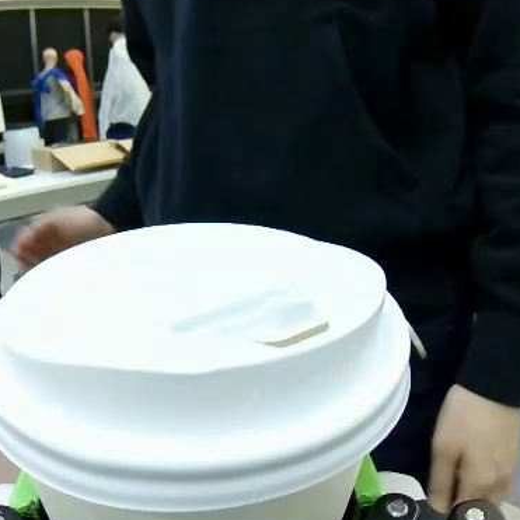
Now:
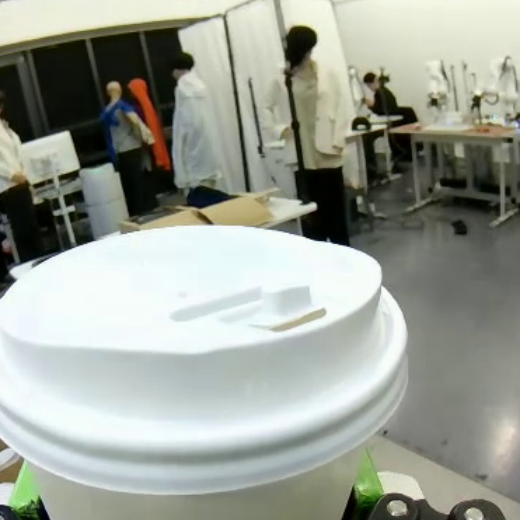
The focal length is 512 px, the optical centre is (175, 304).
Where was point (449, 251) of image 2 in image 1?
hidden
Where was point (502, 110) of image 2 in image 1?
hidden
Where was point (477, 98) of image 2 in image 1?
hidden
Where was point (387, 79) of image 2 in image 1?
hidden
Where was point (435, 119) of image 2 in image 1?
hidden
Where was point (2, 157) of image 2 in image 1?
out of view
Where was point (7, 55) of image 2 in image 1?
out of view
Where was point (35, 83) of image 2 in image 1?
out of view
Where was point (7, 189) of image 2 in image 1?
out of view
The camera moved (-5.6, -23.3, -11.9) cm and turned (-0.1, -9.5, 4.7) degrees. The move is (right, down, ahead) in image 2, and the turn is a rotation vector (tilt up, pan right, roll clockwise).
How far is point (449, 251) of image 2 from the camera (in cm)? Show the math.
In image 1: hidden, so can't triangulate
Depth ≈ 358.2 cm
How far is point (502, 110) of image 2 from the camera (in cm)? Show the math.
In image 1: hidden, so can't triangulate
Depth ≈ 389.0 cm
